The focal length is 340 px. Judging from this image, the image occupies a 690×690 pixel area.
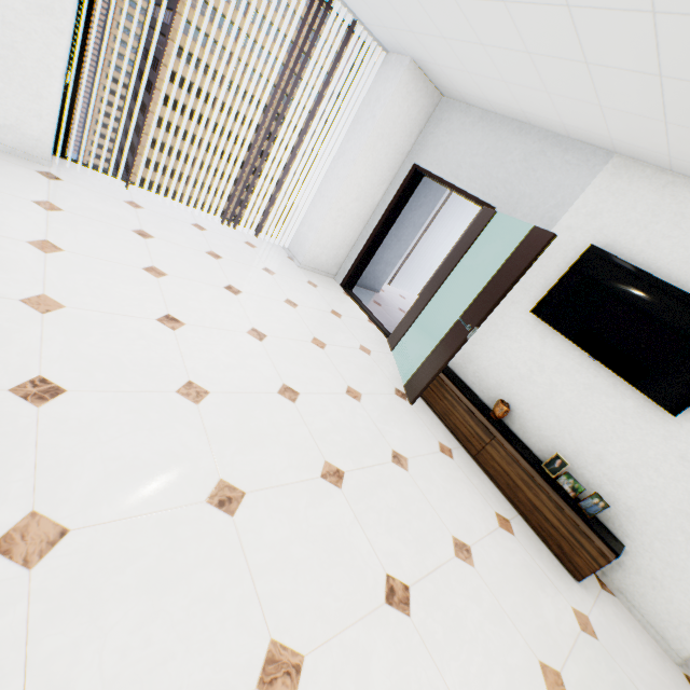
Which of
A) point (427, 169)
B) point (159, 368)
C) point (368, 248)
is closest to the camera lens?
point (159, 368)

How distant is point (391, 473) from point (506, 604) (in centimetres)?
105

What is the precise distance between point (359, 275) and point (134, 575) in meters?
5.02

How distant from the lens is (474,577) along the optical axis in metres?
2.26

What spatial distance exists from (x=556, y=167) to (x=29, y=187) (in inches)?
202

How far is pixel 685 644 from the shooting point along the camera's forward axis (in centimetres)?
263

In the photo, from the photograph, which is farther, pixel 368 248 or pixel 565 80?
pixel 368 248

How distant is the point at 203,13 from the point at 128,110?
2746cm

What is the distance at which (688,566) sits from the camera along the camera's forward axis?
2.66 m

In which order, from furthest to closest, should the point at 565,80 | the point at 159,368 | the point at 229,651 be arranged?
the point at 565,80
the point at 159,368
the point at 229,651

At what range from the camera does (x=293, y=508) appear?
1.94 m

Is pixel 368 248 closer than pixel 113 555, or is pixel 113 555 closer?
pixel 113 555

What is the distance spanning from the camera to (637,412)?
2.97 meters

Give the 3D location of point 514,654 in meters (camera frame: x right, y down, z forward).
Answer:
(0.96, 1.76, 1.96)

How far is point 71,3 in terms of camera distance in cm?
301

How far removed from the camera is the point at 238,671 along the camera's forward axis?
4.18ft

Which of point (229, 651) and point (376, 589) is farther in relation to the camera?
point (376, 589)

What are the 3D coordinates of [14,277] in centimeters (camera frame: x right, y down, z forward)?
(-210, -43, 219)

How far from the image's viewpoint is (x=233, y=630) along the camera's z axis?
4.47ft

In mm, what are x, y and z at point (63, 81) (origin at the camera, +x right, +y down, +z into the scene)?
(-2681, -2507, 3281)

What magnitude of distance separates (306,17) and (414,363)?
7614 centimetres

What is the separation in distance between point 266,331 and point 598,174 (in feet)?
11.7

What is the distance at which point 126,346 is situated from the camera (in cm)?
223
